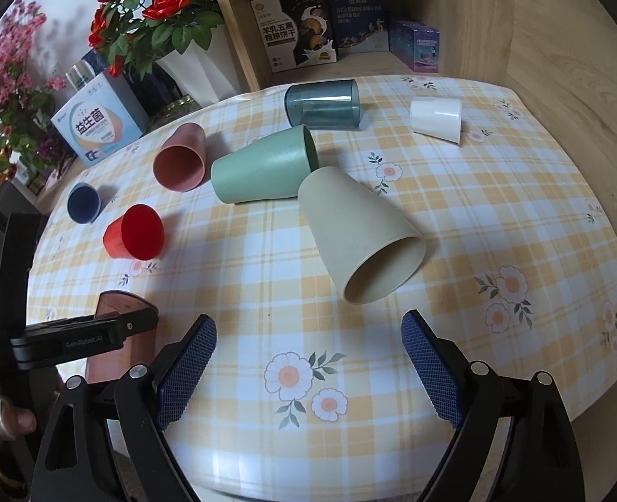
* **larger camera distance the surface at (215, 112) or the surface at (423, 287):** the surface at (215, 112)
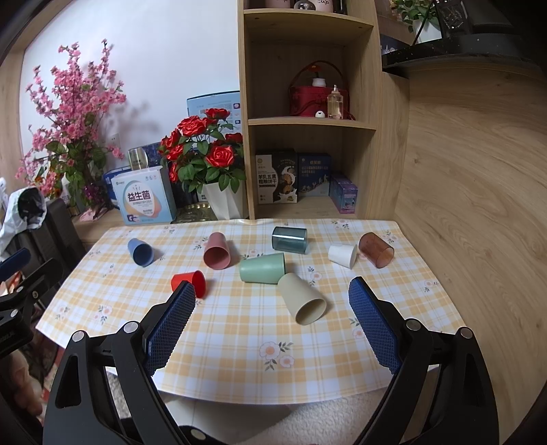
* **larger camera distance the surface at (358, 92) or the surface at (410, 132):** the surface at (358, 92)
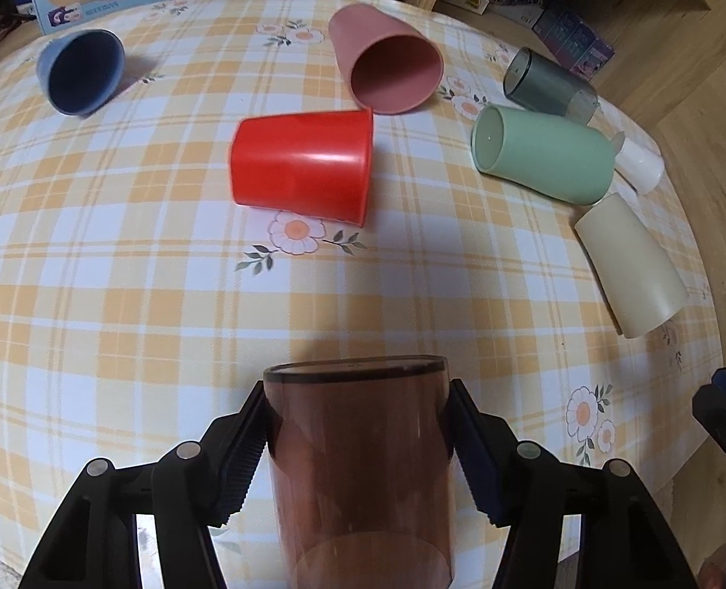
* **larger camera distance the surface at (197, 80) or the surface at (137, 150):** the surface at (197, 80)
